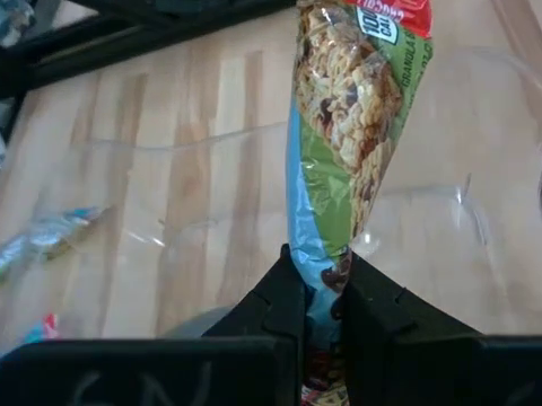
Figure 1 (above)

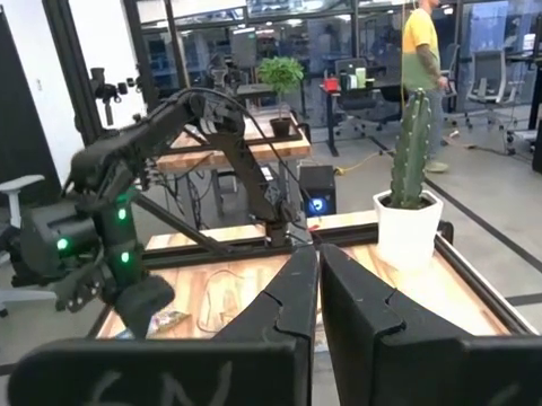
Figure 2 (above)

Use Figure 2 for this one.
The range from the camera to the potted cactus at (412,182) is 73.4 cm.
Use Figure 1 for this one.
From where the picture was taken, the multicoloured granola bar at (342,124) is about 7.5 cm away.
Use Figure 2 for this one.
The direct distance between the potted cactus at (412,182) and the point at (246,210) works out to 227.3 cm.
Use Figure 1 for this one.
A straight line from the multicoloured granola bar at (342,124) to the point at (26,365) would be 6.3 cm long.
